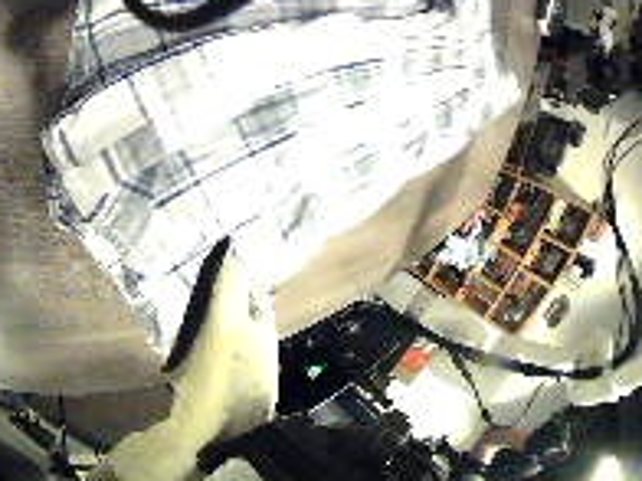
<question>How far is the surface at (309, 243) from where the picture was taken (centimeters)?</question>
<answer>17.5 cm</answer>
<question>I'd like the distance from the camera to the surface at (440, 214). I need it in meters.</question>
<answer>0.496 m</answer>
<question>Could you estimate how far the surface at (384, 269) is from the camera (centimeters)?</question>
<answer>44.2 cm</answer>
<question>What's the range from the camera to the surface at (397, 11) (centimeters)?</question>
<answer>12.4 cm</answer>
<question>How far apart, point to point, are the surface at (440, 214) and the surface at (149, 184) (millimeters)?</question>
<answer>520 mm</answer>
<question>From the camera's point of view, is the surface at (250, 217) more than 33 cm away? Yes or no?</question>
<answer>No</answer>
